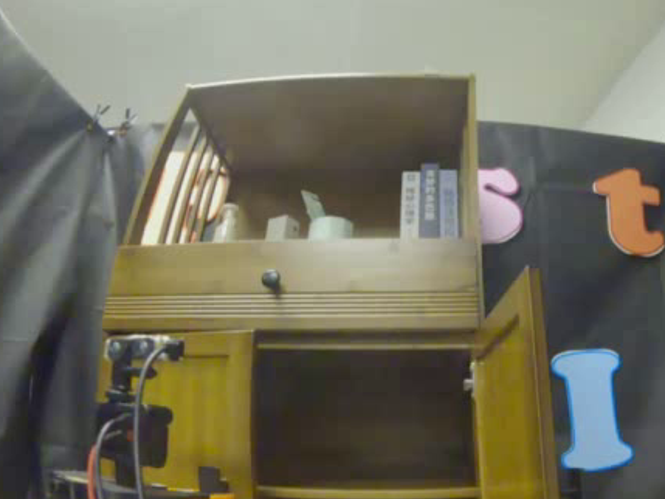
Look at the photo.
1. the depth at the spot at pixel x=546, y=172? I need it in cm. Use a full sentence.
The spot at pixel x=546, y=172 has a depth from the camera of 117.5 cm.
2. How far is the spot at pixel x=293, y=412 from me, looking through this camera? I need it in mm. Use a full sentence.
The camera sees the spot at pixel x=293, y=412 at a depth of 923 mm.
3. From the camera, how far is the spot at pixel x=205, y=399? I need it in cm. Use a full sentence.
The z-distance from the camera to the spot at pixel x=205, y=399 is 56.5 cm.
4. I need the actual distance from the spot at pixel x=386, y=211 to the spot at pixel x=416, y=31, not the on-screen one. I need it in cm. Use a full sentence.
As the crow flies, the spot at pixel x=386, y=211 to the spot at pixel x=416, y=31 is 154.9 cm.
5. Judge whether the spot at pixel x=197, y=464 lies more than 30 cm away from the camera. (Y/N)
Y.
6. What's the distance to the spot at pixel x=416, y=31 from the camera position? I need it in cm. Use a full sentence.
The estimated depth of the spot at pixel x=416, y=31 from the camera is 220.3 cm.
